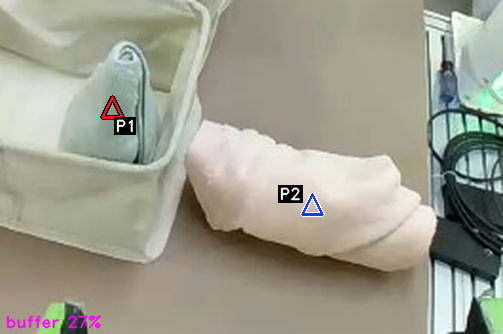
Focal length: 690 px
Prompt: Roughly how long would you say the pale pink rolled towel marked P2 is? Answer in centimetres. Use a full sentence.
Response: The object referred to as the pale pink rolled towel marked P2 is roughly 23.5 centimeters long.

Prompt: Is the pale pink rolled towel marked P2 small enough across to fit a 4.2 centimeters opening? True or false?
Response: False

